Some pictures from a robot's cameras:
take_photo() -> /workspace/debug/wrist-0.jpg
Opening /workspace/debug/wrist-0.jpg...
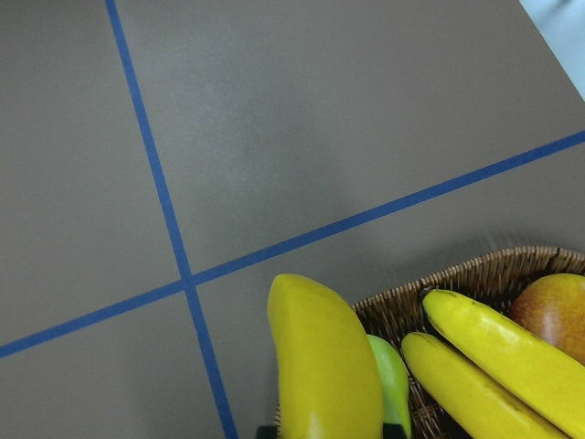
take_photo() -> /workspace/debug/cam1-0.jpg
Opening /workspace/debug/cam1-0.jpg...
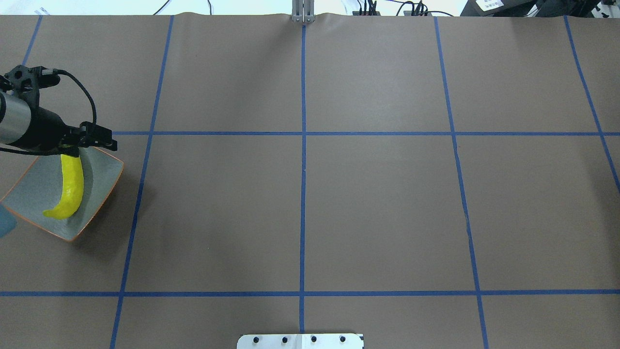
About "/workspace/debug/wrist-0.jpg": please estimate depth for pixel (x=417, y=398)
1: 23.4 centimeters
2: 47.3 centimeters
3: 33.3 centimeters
3: 33.3 centimeters
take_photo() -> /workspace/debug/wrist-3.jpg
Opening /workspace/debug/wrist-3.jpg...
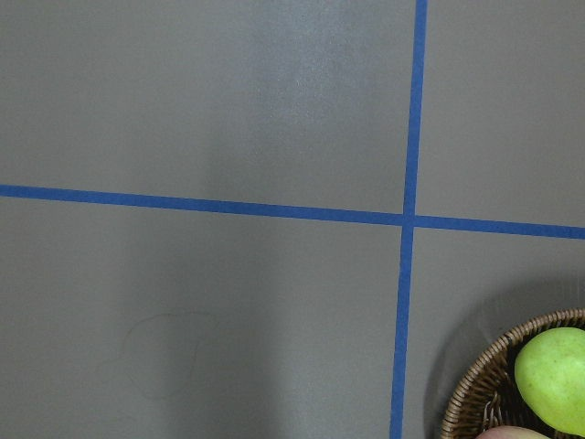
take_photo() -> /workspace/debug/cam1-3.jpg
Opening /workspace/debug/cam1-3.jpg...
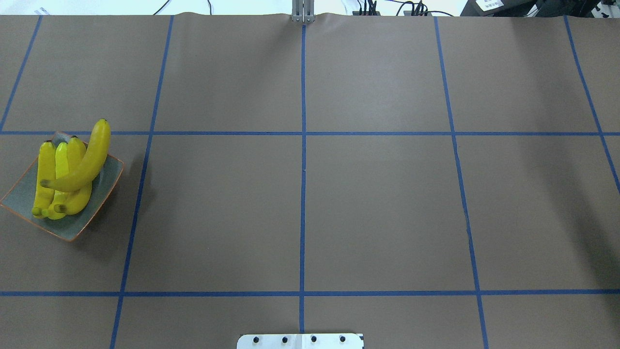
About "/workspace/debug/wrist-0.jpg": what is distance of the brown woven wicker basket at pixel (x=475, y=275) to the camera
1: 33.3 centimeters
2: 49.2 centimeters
1: 33.3 centimeters
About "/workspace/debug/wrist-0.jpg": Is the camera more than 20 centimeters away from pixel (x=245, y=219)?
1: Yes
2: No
1: Yes
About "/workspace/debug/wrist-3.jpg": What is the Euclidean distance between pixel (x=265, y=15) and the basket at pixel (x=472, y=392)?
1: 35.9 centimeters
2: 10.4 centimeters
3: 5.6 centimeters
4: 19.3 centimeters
1: 35.9 centimeters
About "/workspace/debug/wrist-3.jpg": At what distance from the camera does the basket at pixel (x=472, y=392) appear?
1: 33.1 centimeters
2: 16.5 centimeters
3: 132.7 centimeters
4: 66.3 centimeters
1: 33.1 centimeters
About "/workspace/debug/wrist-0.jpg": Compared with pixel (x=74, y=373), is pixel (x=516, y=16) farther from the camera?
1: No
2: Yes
2: Yes
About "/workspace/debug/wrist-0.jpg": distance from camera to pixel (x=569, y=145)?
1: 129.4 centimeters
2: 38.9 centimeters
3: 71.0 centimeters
2: 38.9 centimeters
